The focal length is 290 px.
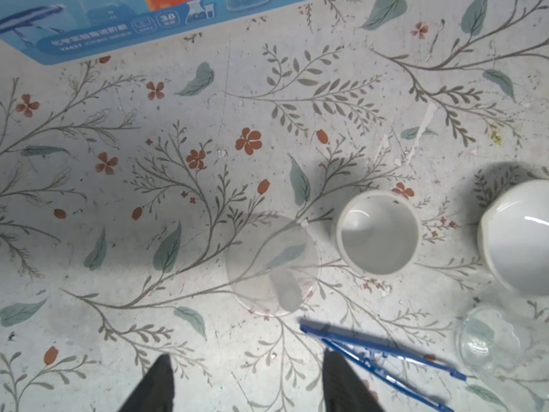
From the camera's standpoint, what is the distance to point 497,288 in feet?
0.676

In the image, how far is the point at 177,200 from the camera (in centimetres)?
18.5

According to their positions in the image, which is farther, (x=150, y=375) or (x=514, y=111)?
(x=514, y=111)

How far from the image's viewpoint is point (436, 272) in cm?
20.2

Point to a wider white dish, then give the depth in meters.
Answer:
(539, 237), 0.194 meters

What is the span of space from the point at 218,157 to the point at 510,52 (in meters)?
0.204

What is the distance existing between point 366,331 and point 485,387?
3.32 inches

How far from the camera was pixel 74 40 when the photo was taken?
0.149m

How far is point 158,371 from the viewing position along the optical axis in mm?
81

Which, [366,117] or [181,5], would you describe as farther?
[366,117]

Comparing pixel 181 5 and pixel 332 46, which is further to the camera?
pixel 332 46

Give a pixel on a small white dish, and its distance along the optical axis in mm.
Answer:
(377, 232), 186 mm

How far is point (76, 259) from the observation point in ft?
0.584

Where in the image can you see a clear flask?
[485, 343]

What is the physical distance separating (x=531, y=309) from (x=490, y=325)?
3.2 cm

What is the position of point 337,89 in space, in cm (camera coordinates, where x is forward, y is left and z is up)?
(19.7, -4.0, 7.2)

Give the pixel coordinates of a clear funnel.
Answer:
(272, 266)

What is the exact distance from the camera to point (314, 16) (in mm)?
196

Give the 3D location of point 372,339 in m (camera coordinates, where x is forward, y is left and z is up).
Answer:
(0.198, -0.062, -0.081)

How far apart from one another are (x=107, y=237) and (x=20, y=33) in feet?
0.364

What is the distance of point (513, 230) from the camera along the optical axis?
19.1 centimetres
